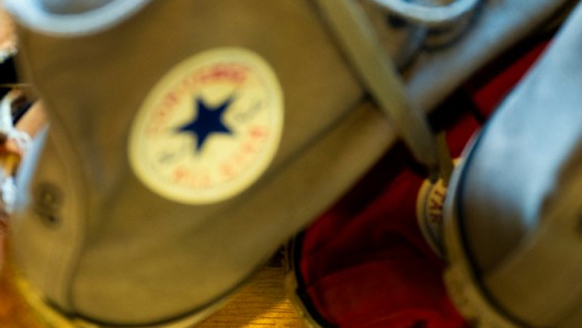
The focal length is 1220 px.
the converse all star logo at (208, 126) breadth = 6.0 cm
